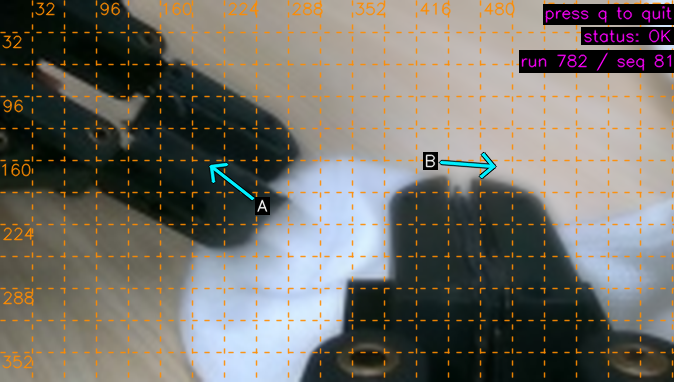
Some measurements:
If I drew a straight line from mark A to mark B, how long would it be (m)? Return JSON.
{"result_m": 0.076}
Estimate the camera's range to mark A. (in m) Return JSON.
{"result_m": 0.179}
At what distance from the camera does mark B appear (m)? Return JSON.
{"result_m": 0.203}
